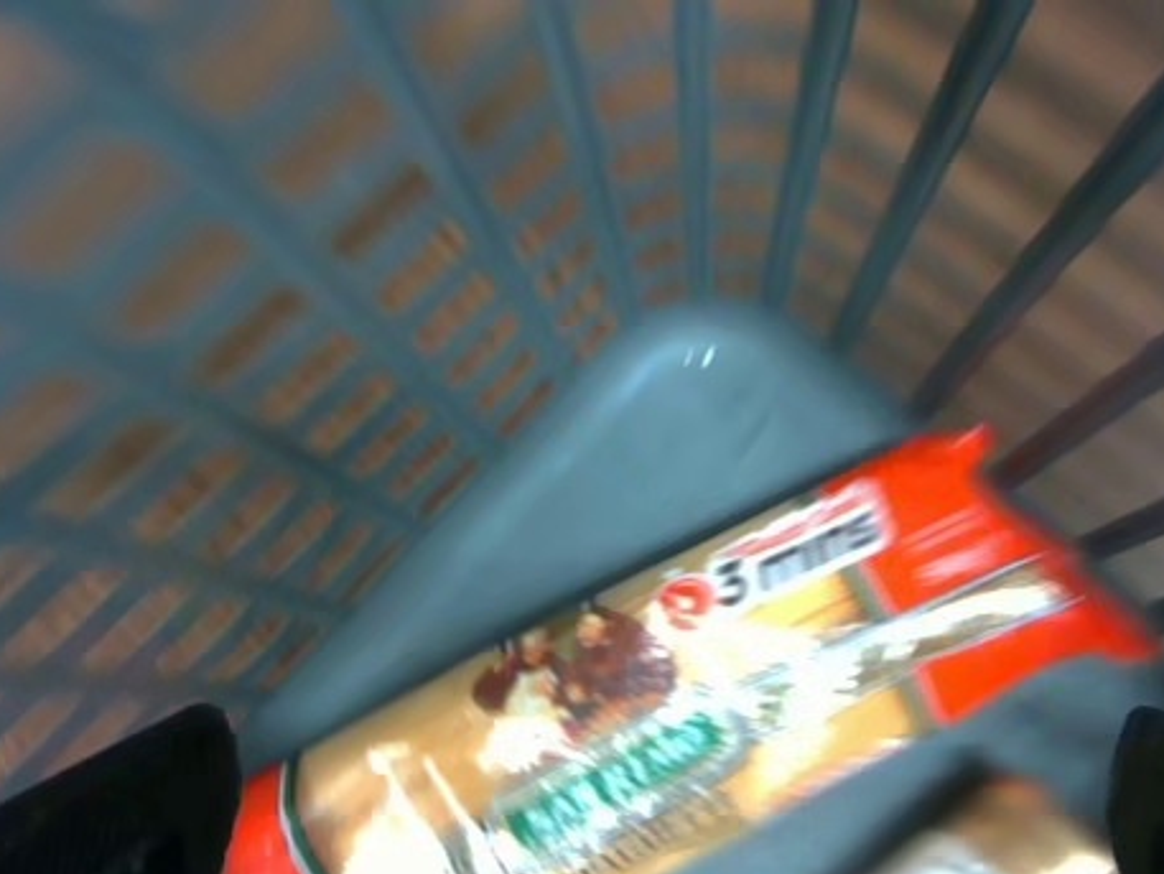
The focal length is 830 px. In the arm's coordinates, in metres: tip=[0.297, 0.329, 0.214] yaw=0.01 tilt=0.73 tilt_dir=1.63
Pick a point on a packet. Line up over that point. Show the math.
Packet: pixel (597, 750)
Spot straight below the gripper: (677, 719)
Error right in the image ≈ -0.023 m
Error up in the image ≈ -0.009 m
Image right, in the arm's axes = (cos(yaw), sin(yaw)) = (cos(0.01), sin(0.01)) = (1.000, 0.010)
Image up, in the arm's axes = (-sin(yaw), cos(yaw)) = (-0.010, 1.000)
Move = error right * image right + error up * image up = -0.023 * (1.000, 0.010) + (-0.009) * (-0.010, 1.000) = (-0.023, -0.009) m
Target = tip + move = (0.297, 0.329) + (-0.023, -0.009) = (0.274, 0.320) m
Distance to move = sqrt((-0.023)^2 + (-0.009)^2) = 0.025 m
Lined up to begin with (within 0.02 m)? 0.025 >= 0.02, so no
